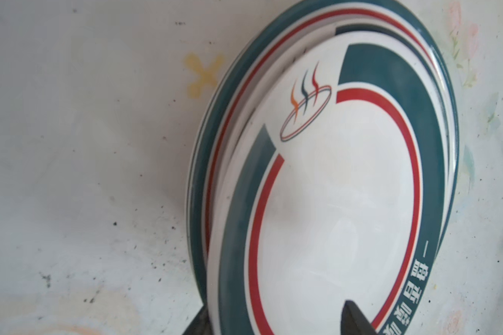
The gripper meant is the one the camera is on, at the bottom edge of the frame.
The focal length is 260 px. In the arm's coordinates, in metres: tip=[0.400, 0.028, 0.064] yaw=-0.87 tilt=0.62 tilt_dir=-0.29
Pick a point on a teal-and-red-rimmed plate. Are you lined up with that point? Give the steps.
Teal-and-red-rimmed plate: pixel (334, 197)
Where the gripper would land if lowered straight down: (258, 296)
Error right in the picture ≈ 0.053 m
Error up in the picture ≈ 0.031 m
Picture right, in the arm's axes = (cos(yaw), sin(yaw)) = (cos(-0.87), sin(-0.87)) = (0.645, -0.764)
Picture up, in the arm's axes = (-sin(yaw), cos(yaw)) = (0.764, 0.645)
Move = error right × picture right + error up × picture up = 0.053 × (0.645, -0.764) + 0.031 × (0.764, 0.645) = (0.058, -0.020) m
Goal = tip + move = (0.400, 0.028) + (0.058, -0.020) = (0.458, 0.008) m
Distance to move = √(0.058² + (-0.020)²) = 0.061 m
Lined up (within 0.02 m)? 0.061 ≥ 0.02, so no
